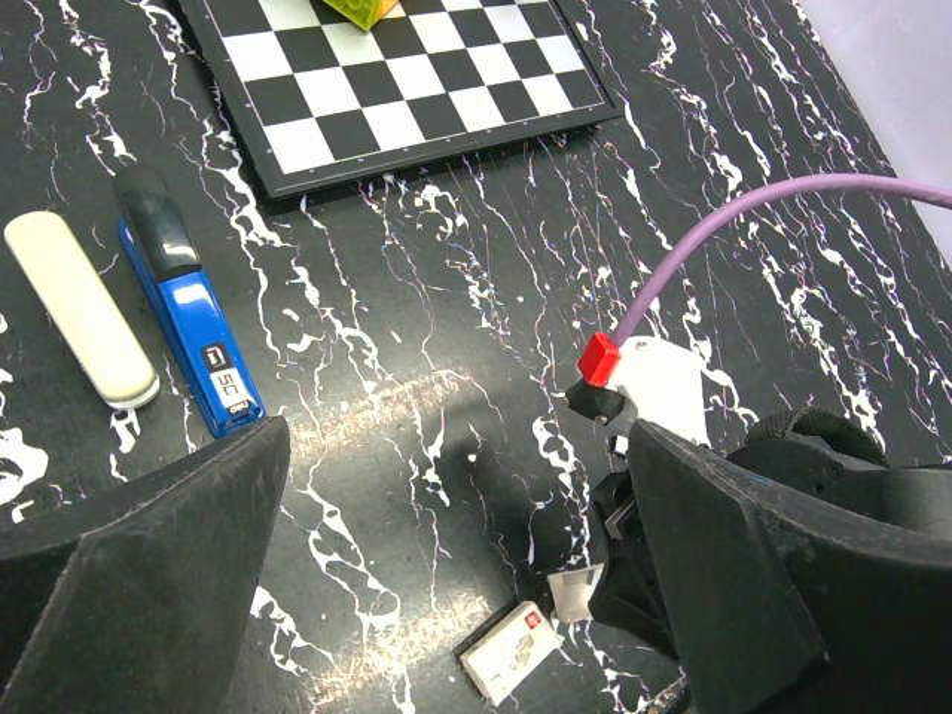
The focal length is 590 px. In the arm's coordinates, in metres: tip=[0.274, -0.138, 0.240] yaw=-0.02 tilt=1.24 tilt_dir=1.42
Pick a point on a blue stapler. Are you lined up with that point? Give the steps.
Blue stapler: at (153, 237)
Going straight down, the gripper lands at: (323, 508)
Offset right in the image ≈ -0.108 m
Offset up in the image ≈ 0.128 m
Image right, in the arm's axes = (cos(yaw), sin(yaw)) = (cos(-0.02), sin(-0.02)) = (1.000, -0.020)
Image up, in the arm's axes = (-sin(yaw), cos(yaw)) = (0.020, 1.000)
Move = offset right × image right + offset up × image up = -0.108 × (1.000, -0.020) + 0.128 × (0.020, 1.000) = (-0.105, 0.130) m
Target = tip + move = (0.274, -0.138) + (-0.105, 0.130) = (0.169, -0.008) m
Distance to move = √((-0.105)² + 0.130²) = 0.167 m
Lined up (within 0.02 m)? 0.167 ≥ 0.02, so no
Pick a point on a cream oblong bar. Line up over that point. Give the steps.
Cream oblong bar: at (45, 246)
Going straight down, the gripper lands at: (323, 508)
Offset right in the image ≈ -0.156 m
Offset up in the image ≈ 0.117 m
Image right, in the arm's axes = (cos(yaw), sin(yaw)) = (cos(-0.02), sin(-0.02)) = (1.000, -0.020)
Image up, in the arm's axes = (-sin(yaw), cos(yaw)) = (0.020, 1.000)
Move = offset right × image right + offset up × image up = -0.156 × (1.000, -0.020) + 0.117 × (0.020, 1.000) = (-0.154, 0.120) m
Target = tip + move = (0.274, -0.138) + (-0.154, 0.120) = (0.120, -0.018) m
Distance to move = √((-0.154)² + 0.120²) = 0.195 m
Lined up already (within 0.02 m)? 0.195 ≥ 0.02, so no
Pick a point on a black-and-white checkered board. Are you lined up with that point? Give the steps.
Black-and-white checkered board: at (335, 103)
Going straight down, the gripper lands at: (323, 508)
Offset right in the image ≈ -0.020 m, ignoring height (the point only appears right of the landing spot because of the viewpoint)
Offset up in the image ≈ 0.271 m
Image right, in the arm's axes = (cos(yaw), sin(yaw)) = (cos(-0.02), sin(-0.02)) = (1.000, -0.020)
Image up, in the arm's axes = (-sin(yaw), cos(yaw)) = (0.020, 1.000)
Move = offset right × image right + offset up × image up = -0.020 × (1.000, -0.020) + 0.271 × (0.020, 1.000) = (-0.015, 0.271) m
Target = tip + move = (0.274, -0.138) + (-0.015, 0.271) = (0.259, 0.133) m
Distance to move = √((-0.015)² + 0.271²) = 0.271 m
Lined up (within 0.02 m)? 0.271 ≥ 0.02, so no
